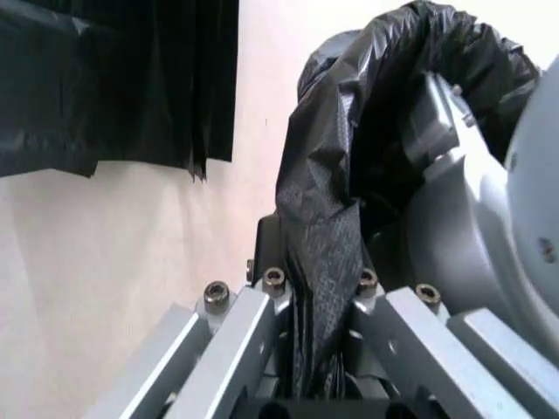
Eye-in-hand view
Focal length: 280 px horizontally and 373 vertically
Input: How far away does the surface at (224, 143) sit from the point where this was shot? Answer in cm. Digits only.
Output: 40.8
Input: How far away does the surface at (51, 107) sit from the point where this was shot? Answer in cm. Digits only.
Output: 28.3
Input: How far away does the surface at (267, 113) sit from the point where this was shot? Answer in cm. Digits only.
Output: 48.1
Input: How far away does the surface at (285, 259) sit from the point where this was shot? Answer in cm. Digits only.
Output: 10.6
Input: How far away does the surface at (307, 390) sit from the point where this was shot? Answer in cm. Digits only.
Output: 8.7
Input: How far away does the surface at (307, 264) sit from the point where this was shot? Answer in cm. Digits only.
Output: 9.5
